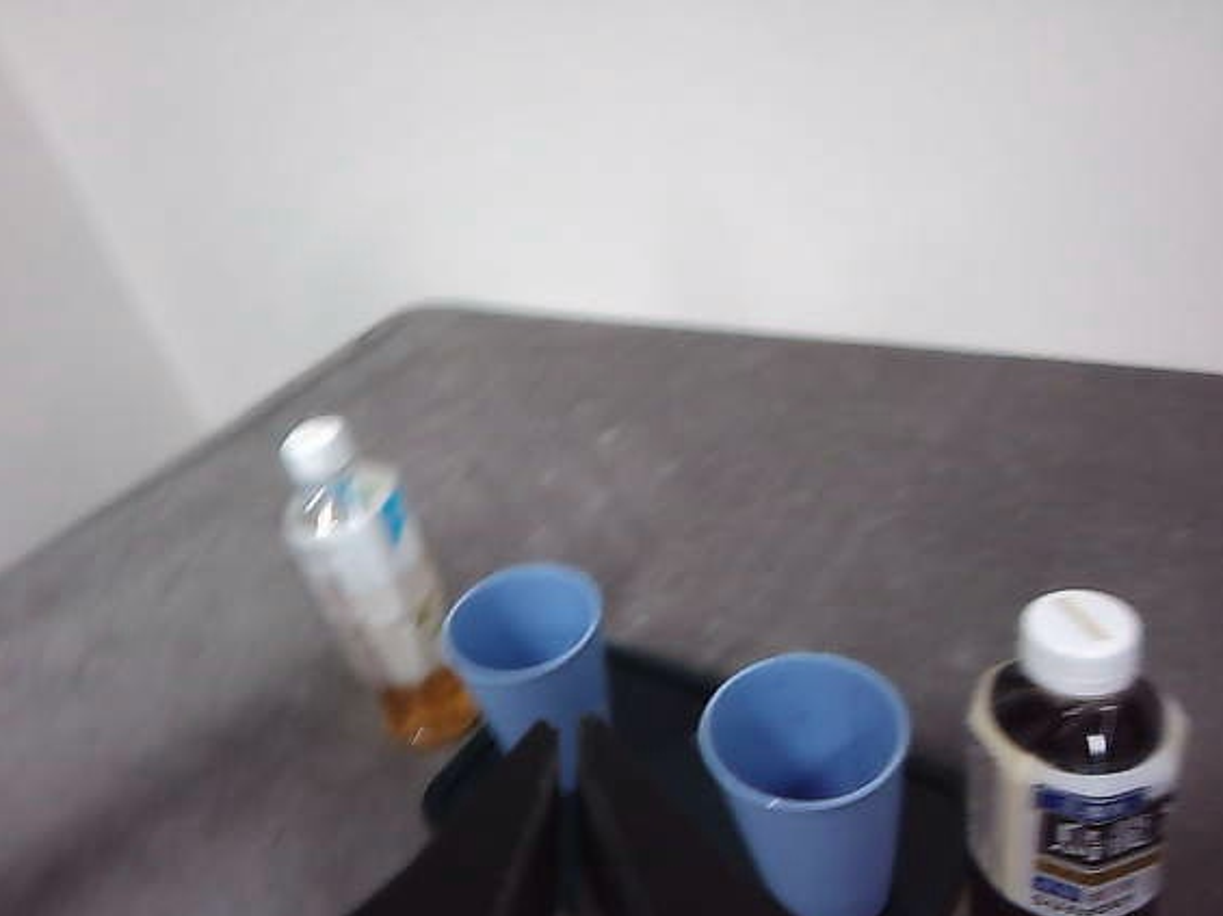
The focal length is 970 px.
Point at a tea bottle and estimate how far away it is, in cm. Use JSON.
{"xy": [1074, 800], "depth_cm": 29.7}
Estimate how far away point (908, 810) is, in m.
0.485
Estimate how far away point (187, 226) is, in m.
1.350
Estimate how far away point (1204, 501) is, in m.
0.609
